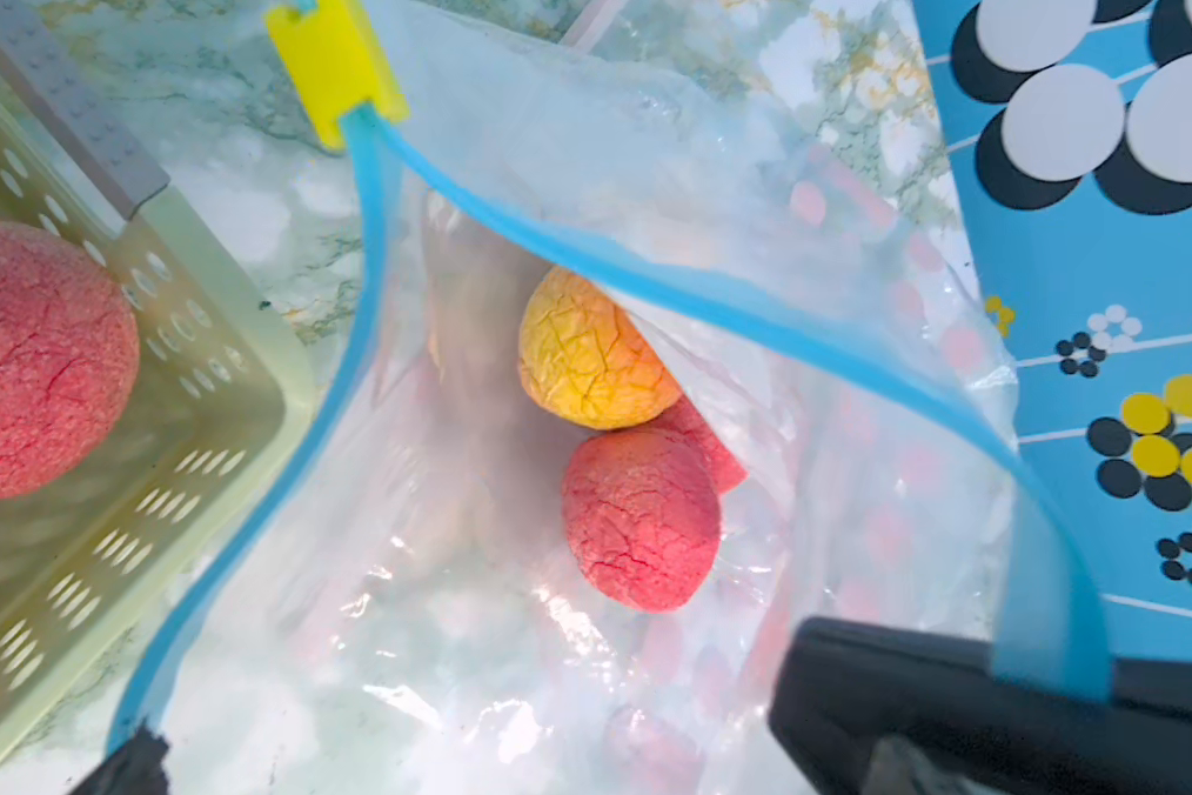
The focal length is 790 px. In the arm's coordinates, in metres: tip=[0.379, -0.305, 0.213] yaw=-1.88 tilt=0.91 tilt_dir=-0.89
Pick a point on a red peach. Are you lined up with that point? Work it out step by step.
Red peach: at (638, 520)
Where the gripper would land if lowered straight down: (148, 639)
Offset right in the picture ≈ 0.146 m
Offset up in the picture ≈ 0.035 m
Picture right, in the arm's axes = (cos(yaw), sin(yaw)) = (cos(-1.88), sin(-1.88)) = (-0.304, -0.953)
Picture up, in the arm's axes = (-sin(yaw), cos(yaw)) = (0.953, -0.304)
Move = offset right · picture right + offset up · picture up = 0.146 · (-0.304, -0.953) + 0.035 · (0.953, -0.304) = (-0.011, -0.150) m
Target = tip + move = (0.379, -0.305) + (-0.011, -0.150) = (0.368, -0.455) m
Distance to move = √((-0.011)² + (-0.150)²) = 0.150 m
Lined up (within 0.02 m)? 0.150 ≥ 0.02, so no
